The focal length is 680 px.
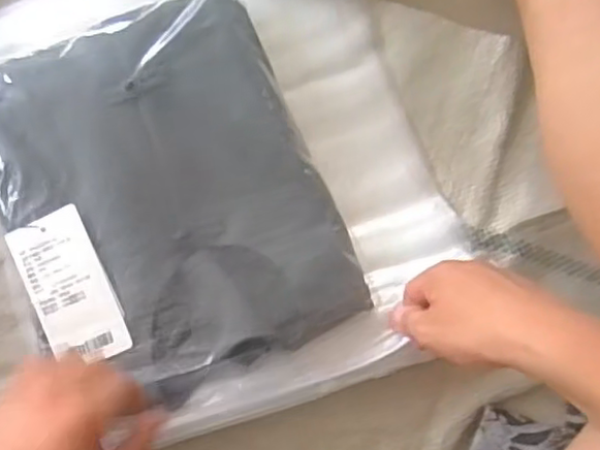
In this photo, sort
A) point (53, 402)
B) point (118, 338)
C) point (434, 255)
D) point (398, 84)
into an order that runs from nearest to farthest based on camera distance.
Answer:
point (53, 402), point (118, 338), point (434, 255), point (398, 84)

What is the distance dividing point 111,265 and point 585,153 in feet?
1.172

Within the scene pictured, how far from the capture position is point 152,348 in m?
0.513

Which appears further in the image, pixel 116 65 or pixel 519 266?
pixel 519 266

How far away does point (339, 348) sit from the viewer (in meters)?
0.557

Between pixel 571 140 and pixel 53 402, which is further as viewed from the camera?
pixel 571 140

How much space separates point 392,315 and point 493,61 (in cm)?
26.7

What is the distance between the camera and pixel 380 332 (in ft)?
1.815

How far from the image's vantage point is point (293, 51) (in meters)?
0.635

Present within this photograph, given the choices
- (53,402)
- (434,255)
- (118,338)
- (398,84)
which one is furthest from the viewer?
(398,84)

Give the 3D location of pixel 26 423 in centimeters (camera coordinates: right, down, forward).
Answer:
(-17.1, 12.4, 39.7)

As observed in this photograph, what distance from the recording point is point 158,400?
0.495 meters

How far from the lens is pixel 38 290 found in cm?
51.5

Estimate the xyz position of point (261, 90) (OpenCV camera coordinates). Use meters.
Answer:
(-0.034, -0.110, 0.574)

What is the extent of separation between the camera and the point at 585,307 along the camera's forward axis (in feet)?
2.072

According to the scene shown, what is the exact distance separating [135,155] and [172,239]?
0.242 ft

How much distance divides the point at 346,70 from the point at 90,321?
32.4cm

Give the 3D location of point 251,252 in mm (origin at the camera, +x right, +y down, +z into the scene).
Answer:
(-40, 22, 542)

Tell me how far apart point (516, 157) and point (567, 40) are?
0.389 ft

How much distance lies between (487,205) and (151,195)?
0.977ft

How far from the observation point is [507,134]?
0.656 meters

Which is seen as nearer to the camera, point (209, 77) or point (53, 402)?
point (53, 402)

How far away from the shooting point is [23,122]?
530 mm
